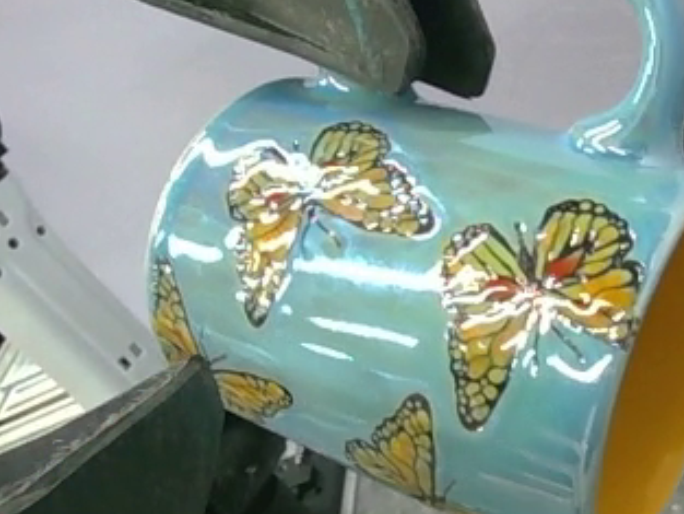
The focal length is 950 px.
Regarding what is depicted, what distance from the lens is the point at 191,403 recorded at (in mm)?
139

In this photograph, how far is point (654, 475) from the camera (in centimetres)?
21.0

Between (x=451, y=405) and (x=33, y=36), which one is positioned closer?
(x=451, y=405)

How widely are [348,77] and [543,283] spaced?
0.227 ft

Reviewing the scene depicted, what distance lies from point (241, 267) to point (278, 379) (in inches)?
0.93

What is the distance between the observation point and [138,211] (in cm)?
91.0

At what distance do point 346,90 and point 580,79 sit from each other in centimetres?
62.3

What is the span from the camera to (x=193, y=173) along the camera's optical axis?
20.7 cm

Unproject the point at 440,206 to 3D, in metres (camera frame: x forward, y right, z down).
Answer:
(0.175, 0.019, -0.009)

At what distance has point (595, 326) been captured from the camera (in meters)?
0.154

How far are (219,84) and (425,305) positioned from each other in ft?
2.236

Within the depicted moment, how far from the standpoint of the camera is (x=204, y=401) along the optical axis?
145 mm

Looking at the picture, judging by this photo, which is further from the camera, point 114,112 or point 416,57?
point 114,112

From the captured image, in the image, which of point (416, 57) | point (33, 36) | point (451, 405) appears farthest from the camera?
point (33, 36)

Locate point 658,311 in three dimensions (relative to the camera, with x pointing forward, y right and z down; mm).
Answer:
(214, 75, 13)

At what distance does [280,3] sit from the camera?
0.215 m

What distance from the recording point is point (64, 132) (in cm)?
87.0

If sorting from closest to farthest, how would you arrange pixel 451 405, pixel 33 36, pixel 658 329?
pixel 451 405 → pixel 658 329 → pixel 33 36

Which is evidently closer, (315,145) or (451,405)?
(451,405)

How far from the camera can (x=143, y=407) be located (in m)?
0.122

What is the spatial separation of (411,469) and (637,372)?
0.222 ft

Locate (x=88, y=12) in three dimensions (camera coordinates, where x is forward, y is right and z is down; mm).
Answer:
(802, -198, -197)

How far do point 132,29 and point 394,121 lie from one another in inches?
25.75
